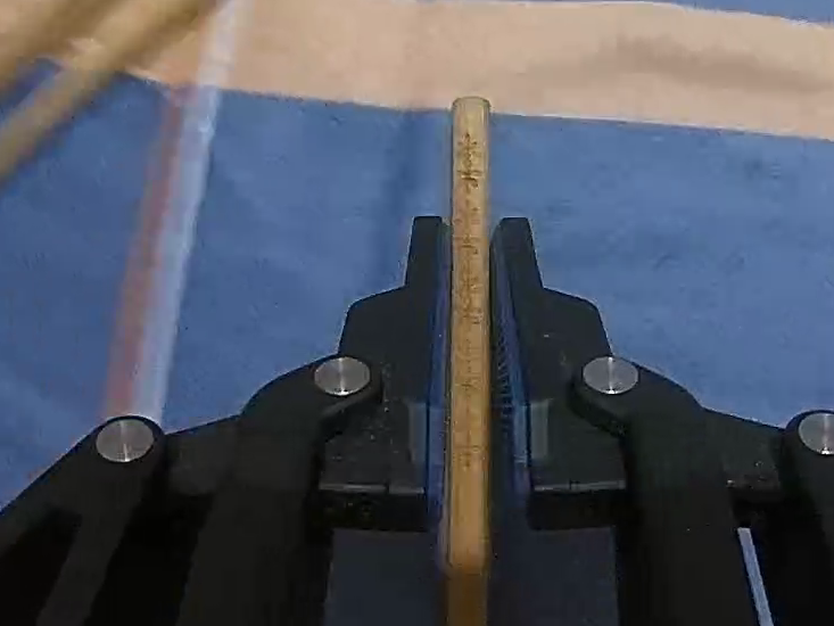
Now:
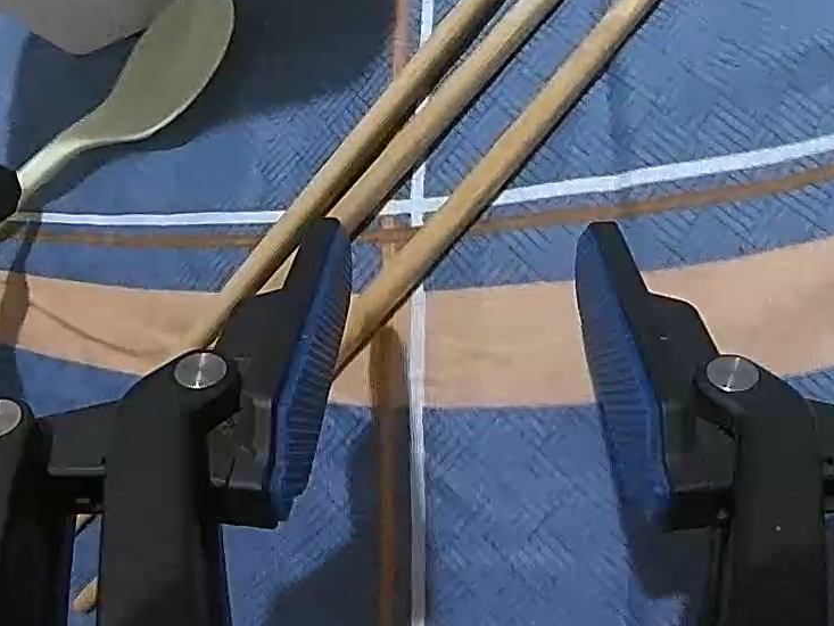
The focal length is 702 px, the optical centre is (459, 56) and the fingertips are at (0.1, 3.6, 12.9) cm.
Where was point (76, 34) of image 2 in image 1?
out of view
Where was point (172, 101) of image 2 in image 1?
out of view
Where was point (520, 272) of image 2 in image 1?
out of view
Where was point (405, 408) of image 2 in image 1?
[192, 84]
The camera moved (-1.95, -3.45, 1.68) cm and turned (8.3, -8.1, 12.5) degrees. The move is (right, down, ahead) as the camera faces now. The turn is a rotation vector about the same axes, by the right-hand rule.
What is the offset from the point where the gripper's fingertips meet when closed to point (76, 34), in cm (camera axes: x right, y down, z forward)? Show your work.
Match in image 1: out of view, so can't triangulate
Depth by eye ≈ 21.0 cm
Right of the camera ≈ -12.8 cm
Down from the camera ≈ -0.7 cm
From the fingertips = (right, down, depth) - fingertips = (-12.8, -0.7, 21.0) - (0.1, 3.6, 12.9) = (-12.9, -4.3, 8.1) cm
Between the fingers? no
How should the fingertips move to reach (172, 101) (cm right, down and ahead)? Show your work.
Match in image 1: out of view, so can't triangulate
Depth by eye ≈ 18.4 cm
Right of the camera ≈ -8.0 cm
Down from the camera ≈ 1.3 cm
From the fingertips = (right, down, depth) - fingertips = (-8.0, 1.3, 18.4) - (0.1, 3.6, 12.9) = (-8.1, -2.3, 5.5) cm
Between the fingers? no
